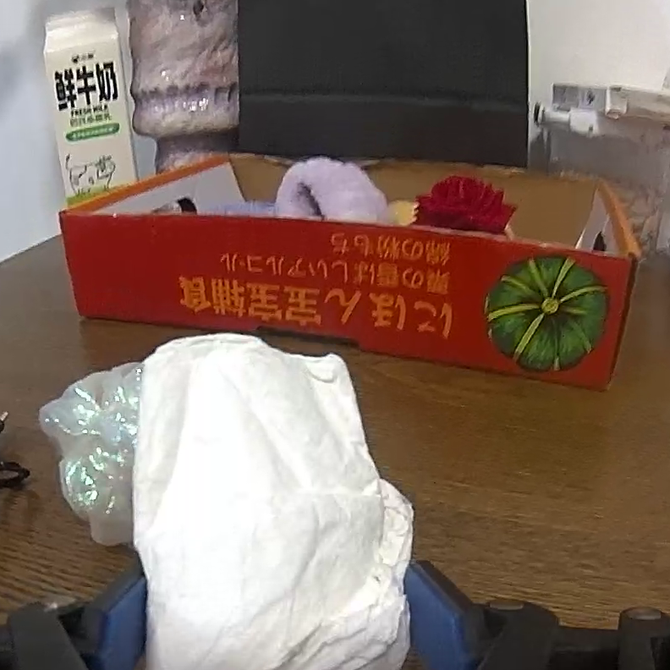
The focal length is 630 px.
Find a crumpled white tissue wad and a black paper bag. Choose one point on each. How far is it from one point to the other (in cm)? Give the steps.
Crumpled white tissue wad: pixel (273, 535), depth ≈ 12.2 cm
Black paper bag: pixel (382, 18), depth ≈ 42.6 cm
Offset in the image plane ≈ 35.8 cm
Depth offset = 42.6 − 12.2 = 30.4 cm
Distance = √(offset in the image plane² + depth offset²) = √(35.8² + 30.4²) = 47.0 cm
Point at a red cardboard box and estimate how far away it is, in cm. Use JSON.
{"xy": [349, 299], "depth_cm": 31.0}
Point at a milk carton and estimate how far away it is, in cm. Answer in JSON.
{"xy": [88, 102], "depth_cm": 50.8}
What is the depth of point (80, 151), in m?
0.530
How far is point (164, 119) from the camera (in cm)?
52.0
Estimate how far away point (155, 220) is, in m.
0.327
